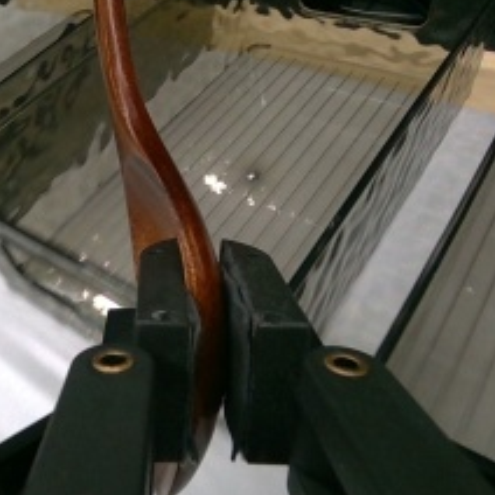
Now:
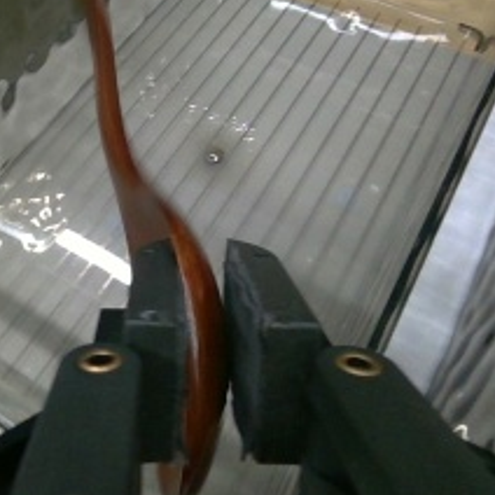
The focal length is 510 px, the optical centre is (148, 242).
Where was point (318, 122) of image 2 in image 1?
[333, 152]
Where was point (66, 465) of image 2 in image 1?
on the gripper
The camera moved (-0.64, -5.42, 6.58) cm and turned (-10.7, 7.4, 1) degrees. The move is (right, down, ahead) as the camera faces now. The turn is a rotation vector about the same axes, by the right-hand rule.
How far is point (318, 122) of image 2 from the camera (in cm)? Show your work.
Same point in image 1: (333, 152)
Lens distortion: small
Without the rotation = (333, 152) rotated by (10.7, -7.4, -1) degrees = (266, 52)
Shift in y = 52 − 122 = -70 px
Pixels from centre = 52 − 242 = -190 px
Depth = (focal length × move down − pixels from centre × move ahead) / shift = (510 × (-5.42) − (-190) × 6.58) / (-70) = (-2764.2 − (-1250.2)) / (-70) = -1514 / (-70) = 21.6 cm
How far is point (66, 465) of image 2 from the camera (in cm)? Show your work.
Same point in image 1: it moves with the camera, so can't triangulate
Depth ≈ 5.1 cm
